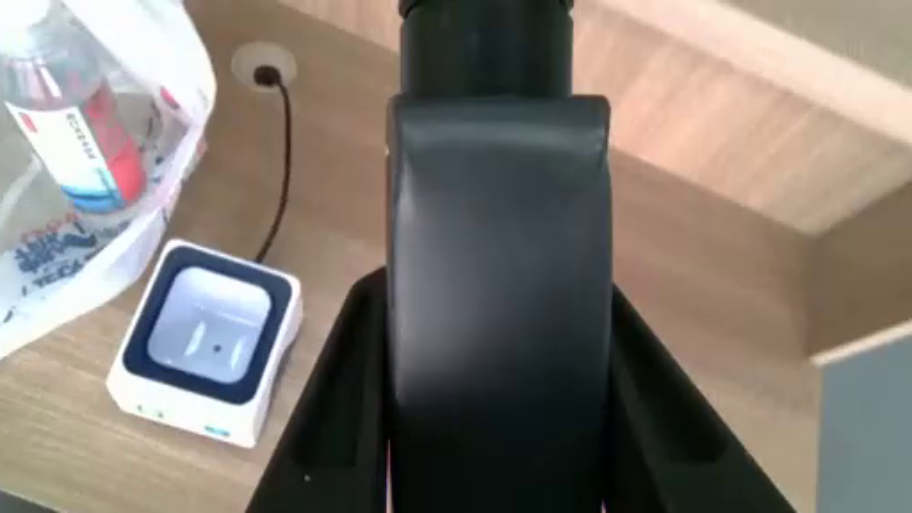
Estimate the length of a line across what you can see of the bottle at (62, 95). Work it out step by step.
Actual size: about 5.3 cm
Edge pixels: (15, 117), (104, 77)
Size in pixels = sqrt((104 - 15)^2 + (117 - 77)^2) = 98 px
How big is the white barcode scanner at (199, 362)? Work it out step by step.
Actual size: about 12.3 cm
Edge pixels: (176, 426), (238, 259)
Size in pixels = sqrt((238 - 176)^2 + (426 - 259)^2) = 178 px
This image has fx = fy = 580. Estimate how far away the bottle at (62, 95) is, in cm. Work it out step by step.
Depth = focal length * actual size / size in pixels = 580 * 5.3 / 98 = 31.4 cm
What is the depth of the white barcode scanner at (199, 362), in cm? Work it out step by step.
Depth = focal length * actual size / size in pixels = 580 * 12.3 / 178 = 40.1 cm
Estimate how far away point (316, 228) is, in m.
0.50
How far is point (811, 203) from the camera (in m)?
0.57
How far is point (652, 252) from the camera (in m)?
0.56
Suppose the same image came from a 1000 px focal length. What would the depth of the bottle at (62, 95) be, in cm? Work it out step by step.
Depth = focal length * actual size / size in pixels = 1000 * 5.3 / 98 = 54.1 cm
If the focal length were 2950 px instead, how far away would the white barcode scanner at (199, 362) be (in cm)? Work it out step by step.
Depth = focal length * actual size / size in pixels = 2950 * 12.3 / 178 = 203.8 cm
